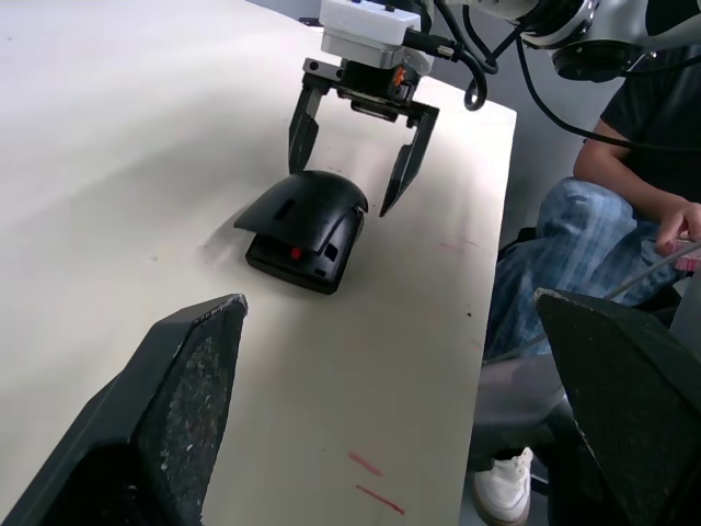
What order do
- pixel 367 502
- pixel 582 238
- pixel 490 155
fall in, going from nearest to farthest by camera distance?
1. pixel 367 502
2. pixel 490 155
3. pixel 582 238

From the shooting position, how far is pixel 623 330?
72 millimetres

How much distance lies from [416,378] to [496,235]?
184 mm

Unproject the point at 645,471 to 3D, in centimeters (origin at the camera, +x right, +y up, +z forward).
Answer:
(4.6, -3.2, 6.6)

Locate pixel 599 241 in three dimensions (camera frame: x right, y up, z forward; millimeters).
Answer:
(477, 44, 823)

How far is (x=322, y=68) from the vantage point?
29.0 centimetres

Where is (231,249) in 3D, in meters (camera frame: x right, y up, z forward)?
(-0.073, 0.009, 0.264)

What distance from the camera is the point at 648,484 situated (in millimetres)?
66

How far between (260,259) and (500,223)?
22.8cm

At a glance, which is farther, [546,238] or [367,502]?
[546,238]

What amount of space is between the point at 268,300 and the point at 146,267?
0.225ft

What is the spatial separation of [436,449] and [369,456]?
32 mm

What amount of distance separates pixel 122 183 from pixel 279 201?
0.350 ft

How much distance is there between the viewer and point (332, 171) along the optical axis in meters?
0.370

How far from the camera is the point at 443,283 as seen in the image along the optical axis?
0.294 meters

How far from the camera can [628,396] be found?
0.071 meters

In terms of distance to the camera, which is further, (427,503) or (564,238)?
(564,238)

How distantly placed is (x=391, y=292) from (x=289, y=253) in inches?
2.70

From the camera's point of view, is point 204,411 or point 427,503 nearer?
point 204,411

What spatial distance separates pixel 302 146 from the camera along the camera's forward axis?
1.033 ft

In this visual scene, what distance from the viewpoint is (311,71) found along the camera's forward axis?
290 mm

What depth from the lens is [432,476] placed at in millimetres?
189

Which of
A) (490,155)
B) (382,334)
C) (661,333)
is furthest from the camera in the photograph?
(490,155)
